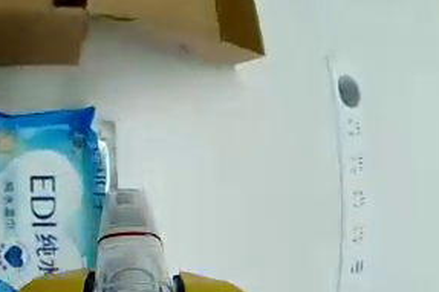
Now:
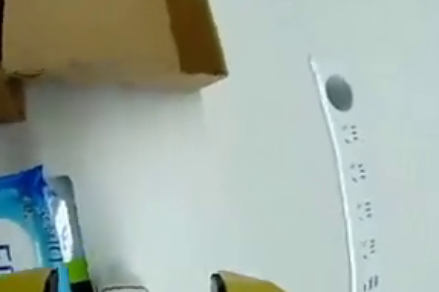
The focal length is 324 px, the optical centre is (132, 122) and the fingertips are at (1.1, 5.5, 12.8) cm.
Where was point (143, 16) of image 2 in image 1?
out of view
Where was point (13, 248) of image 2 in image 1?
[58, 179]
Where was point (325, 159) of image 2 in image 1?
[329, 147]
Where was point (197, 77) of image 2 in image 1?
[239, 51]
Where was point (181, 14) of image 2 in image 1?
out of view
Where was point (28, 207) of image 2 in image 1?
[78, 142]
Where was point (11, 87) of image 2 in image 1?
[83, 29]
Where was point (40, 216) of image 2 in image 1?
[91, 151]
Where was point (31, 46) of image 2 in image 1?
out of view
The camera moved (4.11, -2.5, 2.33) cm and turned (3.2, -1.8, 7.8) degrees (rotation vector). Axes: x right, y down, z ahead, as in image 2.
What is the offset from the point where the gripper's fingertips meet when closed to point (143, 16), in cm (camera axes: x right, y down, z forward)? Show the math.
In image 1: out of view, so can't triangulate
Depth by eye ≈ 25.4 cm
Right of the camera ≈ 0.9 cm
Down from the camera ≈ -8.7 cm
From the fingertips = (right, down, depth) - fingertips = (0.9, -8.7, 25.4) - (1.1, 5.5, 12.8) = (-0.2, -14.2, 12.6) cm
Between the fingers? no
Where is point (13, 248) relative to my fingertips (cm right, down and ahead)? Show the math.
In image 1: (58, 179)
Lens distortion: too large to triangulate
Depth by eye ≈ 19.1 cm
Right of the camera ≈ -7.8 cm
Down from the camera ≈ 8.3 cm
From the fingertips = (right, down, depth) - fingertips = (-7.8, 8.3, 19.1) - (1.1, 5.5, 12.8) = (-8.9, 2.8, 6.3) cm
Between the fingers? no
